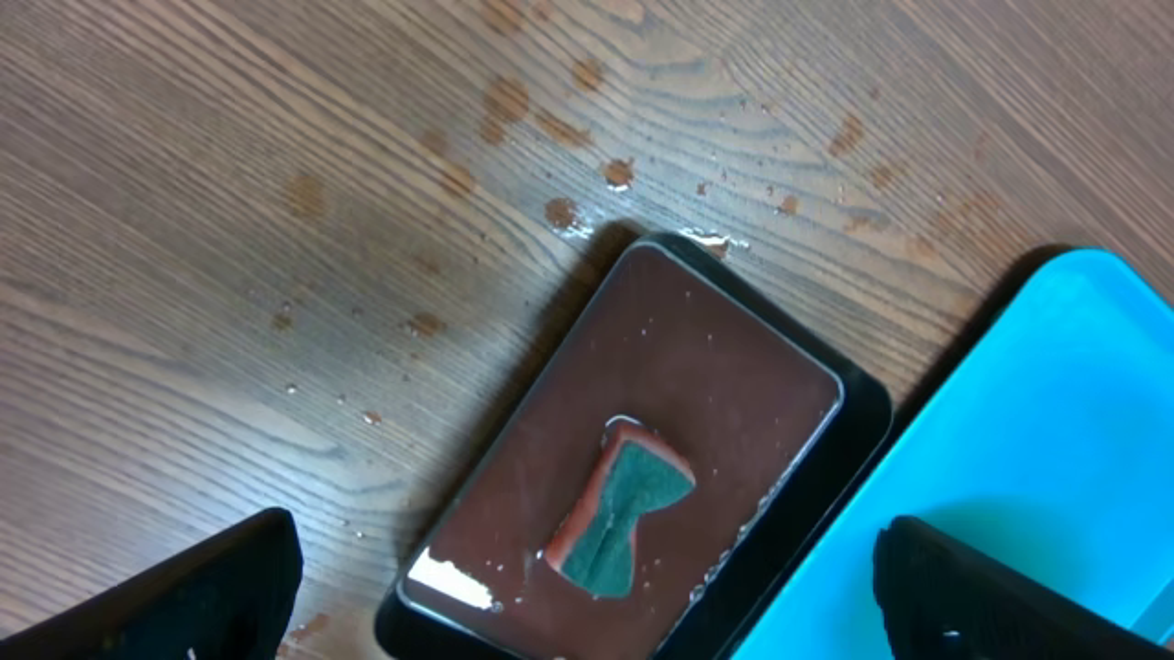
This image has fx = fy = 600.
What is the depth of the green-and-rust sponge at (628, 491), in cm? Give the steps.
Physical size ≈ 9.2 cm
Endpoints: (573, 581), (660, 441)
Size in the image = √((660 - 573)² + (581 - 441)²) = 165 px
Distance from the camera = focal length · physical size / size in the image = 600 · 9.2 / 165 = 33.5 cm
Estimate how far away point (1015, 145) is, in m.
0.355
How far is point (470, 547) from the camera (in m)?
0.346
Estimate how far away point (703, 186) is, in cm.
32.8
